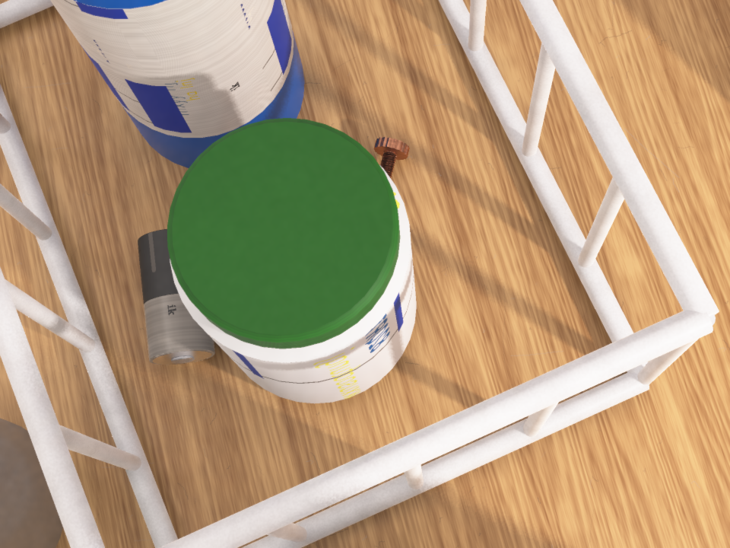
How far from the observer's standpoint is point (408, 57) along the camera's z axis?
0.516m

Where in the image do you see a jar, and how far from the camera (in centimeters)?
(296,258), 37.4 centimeters

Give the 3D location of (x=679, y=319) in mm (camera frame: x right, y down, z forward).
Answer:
(93, 13, 358)

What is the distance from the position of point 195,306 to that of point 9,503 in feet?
0.352

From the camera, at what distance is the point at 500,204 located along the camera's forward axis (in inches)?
19.60

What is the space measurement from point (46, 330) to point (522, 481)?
20.3 cm

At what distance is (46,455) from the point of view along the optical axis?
35.9 cm

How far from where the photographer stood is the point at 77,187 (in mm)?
511

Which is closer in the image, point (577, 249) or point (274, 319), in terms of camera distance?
point (274, 319)

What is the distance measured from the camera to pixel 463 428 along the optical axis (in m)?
0.353

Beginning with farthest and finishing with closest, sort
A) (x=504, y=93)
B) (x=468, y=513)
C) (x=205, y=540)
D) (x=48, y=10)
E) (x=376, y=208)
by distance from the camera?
(x=48, y=10) → (x=504, y=93) → (x=468, y=513) → (x=376, y=208) → (x=205, y=540)

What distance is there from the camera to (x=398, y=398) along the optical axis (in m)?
0.481

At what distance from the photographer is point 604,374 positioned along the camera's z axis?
1.167ft

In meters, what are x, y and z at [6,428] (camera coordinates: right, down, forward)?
(-0.134, 0.058, 0.450)

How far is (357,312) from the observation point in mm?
370

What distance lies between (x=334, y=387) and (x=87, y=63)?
0.190m

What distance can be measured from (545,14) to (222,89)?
121mm

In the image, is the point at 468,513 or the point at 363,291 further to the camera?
the point at 468,513
